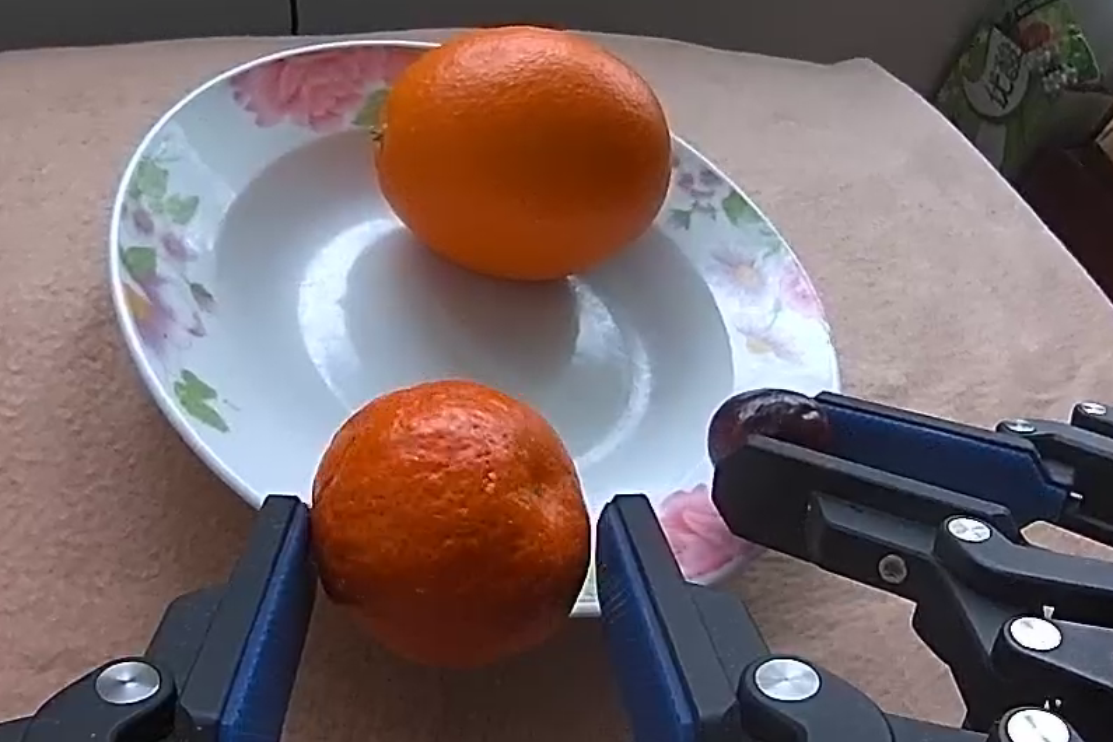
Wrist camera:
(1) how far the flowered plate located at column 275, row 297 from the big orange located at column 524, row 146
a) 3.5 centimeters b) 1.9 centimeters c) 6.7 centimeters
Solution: c
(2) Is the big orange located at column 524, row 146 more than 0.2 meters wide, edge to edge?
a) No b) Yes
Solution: a
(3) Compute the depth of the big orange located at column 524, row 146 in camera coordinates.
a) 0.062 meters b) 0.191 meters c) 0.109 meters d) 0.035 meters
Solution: b
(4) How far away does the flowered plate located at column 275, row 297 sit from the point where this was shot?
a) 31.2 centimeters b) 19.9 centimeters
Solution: b
